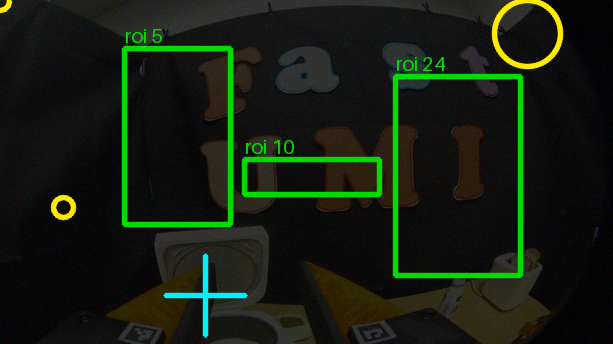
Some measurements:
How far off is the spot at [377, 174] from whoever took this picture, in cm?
77.1 cm
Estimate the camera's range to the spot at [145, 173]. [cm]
86.7 cm
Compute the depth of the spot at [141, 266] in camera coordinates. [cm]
71.6 cm
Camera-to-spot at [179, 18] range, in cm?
96.0 cm
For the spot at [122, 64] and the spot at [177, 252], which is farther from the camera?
the spot at [122, 64]
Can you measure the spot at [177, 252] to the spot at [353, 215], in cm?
56.9 cm
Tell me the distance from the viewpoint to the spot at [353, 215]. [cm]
78.6 cm
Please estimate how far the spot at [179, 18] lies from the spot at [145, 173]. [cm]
105.9 cm
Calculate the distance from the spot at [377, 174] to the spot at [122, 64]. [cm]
123.6 cm
